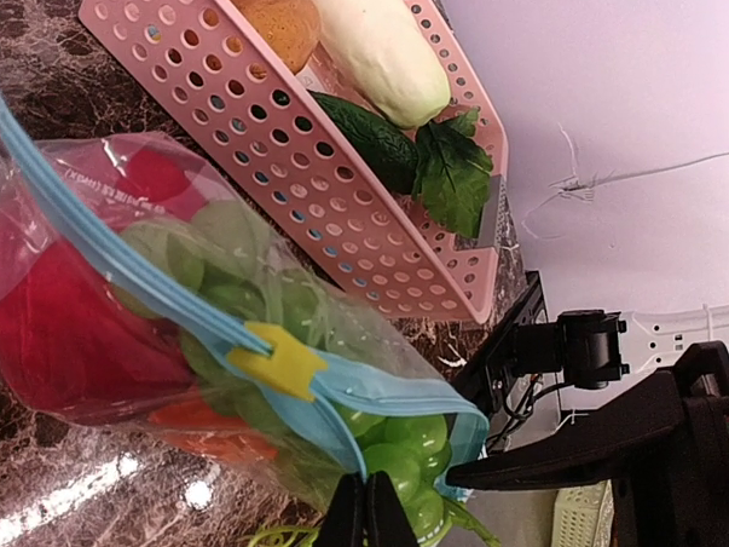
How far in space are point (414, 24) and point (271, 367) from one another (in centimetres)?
26.3

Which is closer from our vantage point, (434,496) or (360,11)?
(434,496)

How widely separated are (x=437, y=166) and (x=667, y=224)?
0.477 metres

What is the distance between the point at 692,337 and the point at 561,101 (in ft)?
1.342

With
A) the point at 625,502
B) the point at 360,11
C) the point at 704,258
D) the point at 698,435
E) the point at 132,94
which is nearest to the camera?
the point at 698,435

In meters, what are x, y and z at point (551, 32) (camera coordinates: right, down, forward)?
(0.300, -0.381, 0.536)

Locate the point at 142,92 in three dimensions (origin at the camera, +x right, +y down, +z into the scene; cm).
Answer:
(-11.2, -9.1, 17.5)

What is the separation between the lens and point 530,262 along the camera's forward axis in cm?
67.9

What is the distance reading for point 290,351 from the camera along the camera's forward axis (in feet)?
0.247

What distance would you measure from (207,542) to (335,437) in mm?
150

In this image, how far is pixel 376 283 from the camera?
248 millimetres

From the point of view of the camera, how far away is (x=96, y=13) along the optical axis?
13.8 cm

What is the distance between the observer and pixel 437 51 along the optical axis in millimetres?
306

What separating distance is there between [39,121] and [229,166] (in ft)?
0.328

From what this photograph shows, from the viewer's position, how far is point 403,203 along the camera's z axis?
13.43 inches

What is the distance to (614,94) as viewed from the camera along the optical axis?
1.690 ft

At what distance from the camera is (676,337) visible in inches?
13.45

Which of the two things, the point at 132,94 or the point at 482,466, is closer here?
the point at 482,466

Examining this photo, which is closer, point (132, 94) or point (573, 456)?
point (573, 456)

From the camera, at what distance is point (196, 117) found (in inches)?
7.09

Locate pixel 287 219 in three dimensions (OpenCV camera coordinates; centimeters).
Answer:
(-4.3, -3.0, 22.5)

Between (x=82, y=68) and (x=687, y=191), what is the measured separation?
71.8cm

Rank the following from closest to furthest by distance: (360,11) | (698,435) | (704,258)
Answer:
1. (698,435)
2. (360,11)
3. (704,258)
